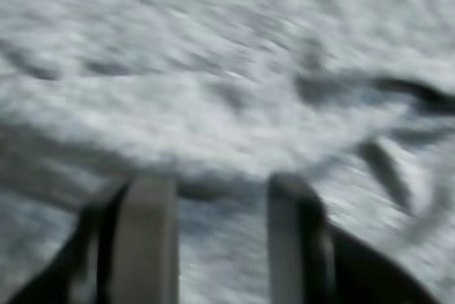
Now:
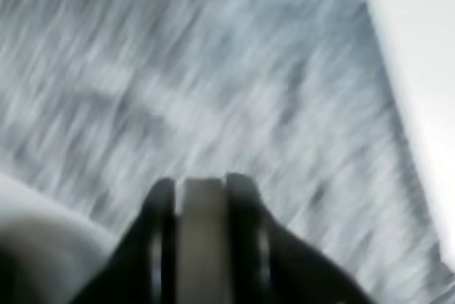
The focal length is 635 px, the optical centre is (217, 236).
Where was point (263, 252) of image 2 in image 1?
on the gripper
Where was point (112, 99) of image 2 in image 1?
out of view
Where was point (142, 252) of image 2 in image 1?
on the gripper
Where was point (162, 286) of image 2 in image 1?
on the gripper
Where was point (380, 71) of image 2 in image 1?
out of view
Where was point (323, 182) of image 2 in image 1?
out of view
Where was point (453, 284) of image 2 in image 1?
out of view
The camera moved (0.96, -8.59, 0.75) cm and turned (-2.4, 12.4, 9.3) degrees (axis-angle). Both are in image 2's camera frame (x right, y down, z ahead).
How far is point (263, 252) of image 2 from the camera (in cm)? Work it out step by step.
Same point in image 1: it moves with the camera, so can't triangulate
Depth by eye: about 9.7 cm
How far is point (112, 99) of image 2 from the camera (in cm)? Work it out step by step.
Same point in image 1: out of view, so can't triangulate
Depth by eye: about 20.8 cm
